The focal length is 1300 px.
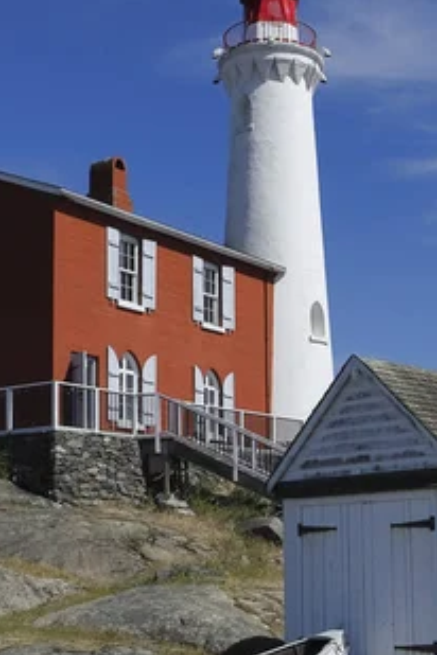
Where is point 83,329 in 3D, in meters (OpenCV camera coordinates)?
(-3.07, 0.06, 29.84)

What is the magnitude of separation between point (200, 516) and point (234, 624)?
9354 mm

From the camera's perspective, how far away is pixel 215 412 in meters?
32.2

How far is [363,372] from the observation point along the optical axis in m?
16.1

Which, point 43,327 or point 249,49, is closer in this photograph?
point 43,327

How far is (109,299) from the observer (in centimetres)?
3060

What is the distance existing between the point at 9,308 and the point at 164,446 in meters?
4.92

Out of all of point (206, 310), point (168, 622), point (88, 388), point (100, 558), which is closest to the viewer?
point (168, 622)

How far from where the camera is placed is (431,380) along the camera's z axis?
16828 mm

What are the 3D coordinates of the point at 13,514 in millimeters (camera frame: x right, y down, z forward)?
(-3827, 3493, 24318)

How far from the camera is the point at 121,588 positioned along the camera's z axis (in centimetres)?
2070

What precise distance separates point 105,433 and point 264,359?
8470mm

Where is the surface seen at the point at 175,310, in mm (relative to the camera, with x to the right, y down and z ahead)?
(-1082, -417, 32570)

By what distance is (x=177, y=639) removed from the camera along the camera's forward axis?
17.5 metres

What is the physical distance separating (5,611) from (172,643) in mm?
3643

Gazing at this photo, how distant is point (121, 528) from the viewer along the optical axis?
2379cm

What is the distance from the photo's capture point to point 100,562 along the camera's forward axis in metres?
22.0

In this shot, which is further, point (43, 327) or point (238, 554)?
point (43, 327)

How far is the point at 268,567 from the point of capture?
911 inches

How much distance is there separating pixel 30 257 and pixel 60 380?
302cm

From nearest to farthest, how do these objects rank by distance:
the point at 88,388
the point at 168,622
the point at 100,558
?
the point at 168,622, the point at 100,558, the point at 88,388

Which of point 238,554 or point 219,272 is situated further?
point 219,272

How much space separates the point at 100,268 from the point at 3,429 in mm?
4461
